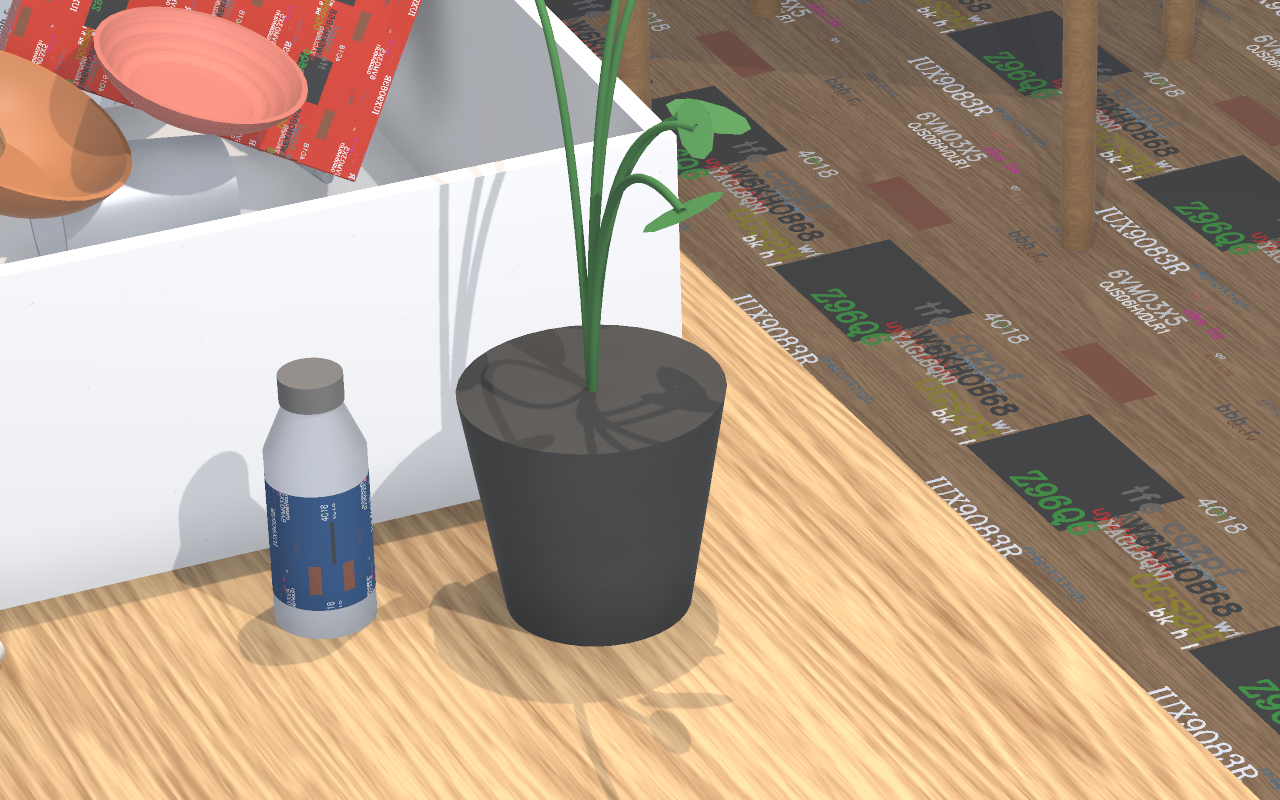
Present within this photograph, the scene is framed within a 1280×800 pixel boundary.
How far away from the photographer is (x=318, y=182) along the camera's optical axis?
2.733 metres

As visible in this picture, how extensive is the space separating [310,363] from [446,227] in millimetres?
109

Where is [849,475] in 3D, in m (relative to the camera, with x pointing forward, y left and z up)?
(2.443, -0.101, -0.036)

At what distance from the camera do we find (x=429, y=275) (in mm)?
2367

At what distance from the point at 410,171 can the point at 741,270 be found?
4.692 feet

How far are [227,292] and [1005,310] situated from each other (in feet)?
5.967

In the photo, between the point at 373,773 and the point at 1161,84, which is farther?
the point at 1161,84

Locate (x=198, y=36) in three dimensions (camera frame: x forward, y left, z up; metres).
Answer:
(2.616, 0.227, 0.187)

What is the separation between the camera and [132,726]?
2.263m

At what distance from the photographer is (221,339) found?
2.338 m

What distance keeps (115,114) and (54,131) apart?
21.7 centimetres

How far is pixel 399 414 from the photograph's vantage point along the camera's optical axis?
2394 millimetres

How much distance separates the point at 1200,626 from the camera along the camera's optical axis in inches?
143.57

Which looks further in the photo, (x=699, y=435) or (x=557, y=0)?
(x=557, y=0)

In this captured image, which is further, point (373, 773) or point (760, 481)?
point (760, 481)

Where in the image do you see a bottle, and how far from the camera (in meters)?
(318,506), 2.290 meters

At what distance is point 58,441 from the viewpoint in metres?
2.328

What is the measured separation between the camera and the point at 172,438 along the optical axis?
235.1 centimetres
